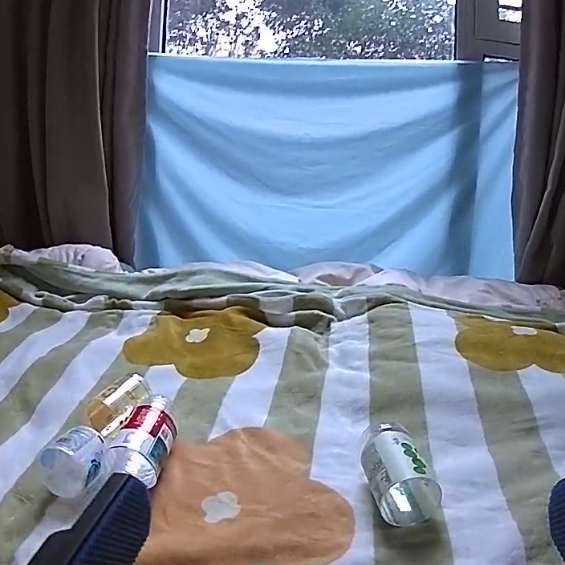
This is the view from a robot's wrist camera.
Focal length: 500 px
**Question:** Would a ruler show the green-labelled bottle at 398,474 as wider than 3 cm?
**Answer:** Yes

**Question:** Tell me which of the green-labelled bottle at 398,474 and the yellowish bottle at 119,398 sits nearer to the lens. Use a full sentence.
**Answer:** Looking at the green-labelled bottle at 398,474 and the yellowish bottle at 119,398, what sits nearer the lens is the green-labelled bottle.

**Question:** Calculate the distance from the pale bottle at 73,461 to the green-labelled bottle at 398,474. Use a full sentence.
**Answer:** A straight line from the pale bottle at 73,461 to the green-labelled bottle at 398,474 would be 32.6 cm long.

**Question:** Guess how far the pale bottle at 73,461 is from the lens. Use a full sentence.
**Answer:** Along the camera's viewing axis, the pale bottle at 73,461 is 43.8 cm out.

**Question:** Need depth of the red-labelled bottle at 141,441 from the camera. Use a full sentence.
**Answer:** The camera is separated from the red-labelled bottle at 141,441 by 48.2 cm.

